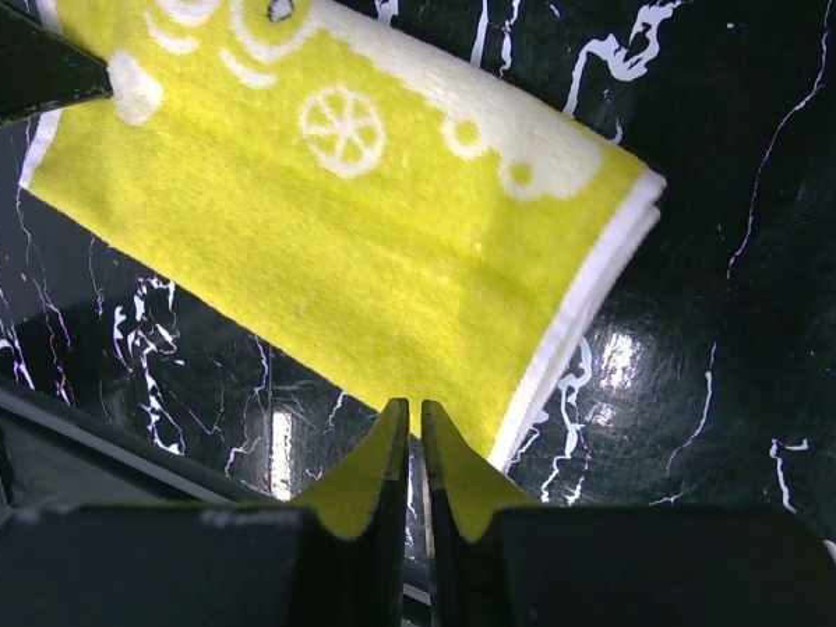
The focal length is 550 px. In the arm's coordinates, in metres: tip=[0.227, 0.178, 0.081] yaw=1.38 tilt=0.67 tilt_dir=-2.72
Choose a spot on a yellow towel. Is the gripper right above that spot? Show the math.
Yellow towel: pixel (369, 201)
Where the gripper would land: (479, 348)
Gap right in the picture ~ -0.043 m
Gap up in the picture ~ 0.050 m
Picture right, in the arm's axes = (cos(yaw), sin(yaw)) = (cos(1.38), sin(1.38)) = (0.190, 0.982)
Picture up, in the arm's axes = (-sin(yaw), cos(yaw)) = (-0.982, 0.190)
Move = gap right * picture right + gap up * picture up = -0.043 * (0.190, 0.982) + 0.050 * (-0.982, 0.190) = (-0.057, -0.033) m
Goal = tip + move = (0.227, 0.178) + (-0.057, -0.033) = (0.170, 0.145) m
Length of the move = sqrt((-0.057)**2 + (-0.033)**2) = 0.066 m
Lined up (within 0.02 m)? 0.066 >= 0.02, so no
